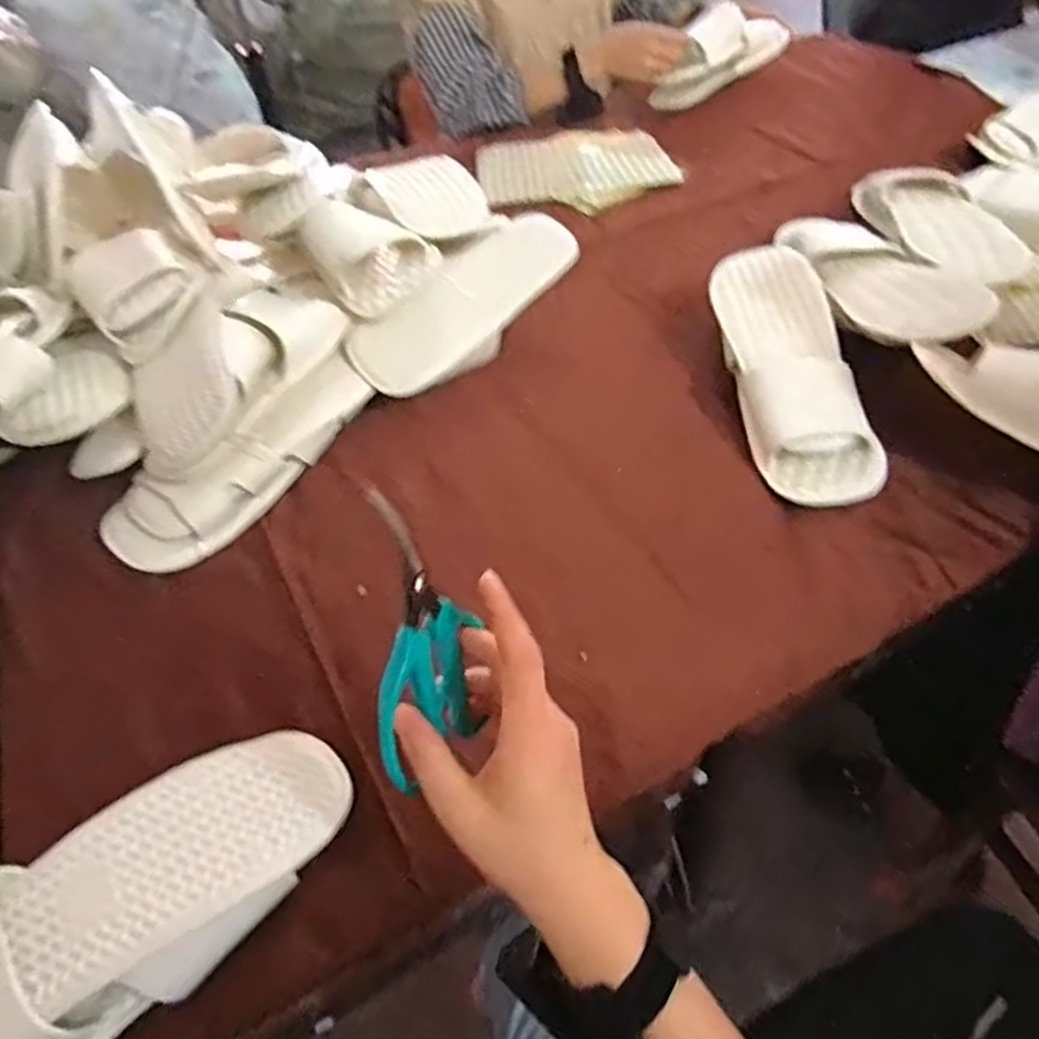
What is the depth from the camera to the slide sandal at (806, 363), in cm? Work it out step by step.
Opposite edges: (741, 251), (838, 507)
Actual span across the line of sight ≈ 26.5 cm
Span in pixels = √((838 - 741)² + (507 - 251)²) = 274 px
Focal length ≈ 760 px
Distance = focal length × actual span / span in pixels = 760 × 26.5 / 274 = 73.5 cm
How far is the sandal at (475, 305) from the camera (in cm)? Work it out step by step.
Opposite edges: (365, 381), (567, 229)
Actual span across the line of sight ≈ 26.0 cm
Span in pixels = √((567 - 365)² + (381 - 229)²) = 253 px
Distance = focal length × actual span / span in pixels = 760 × 26.0 / 253 = 78.1 cm
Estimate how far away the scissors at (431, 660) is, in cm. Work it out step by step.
Opposite edges: (386, 499), (402, 794)
Actual span across the line of sight ≈ 14.4 cm
Span in pixels = √((402 - 386)² + (794 - 499)²) = 295 px
Distance = focal length × actual span / span in pixels = 760 × 14.4 / 295 = 37.1 cm
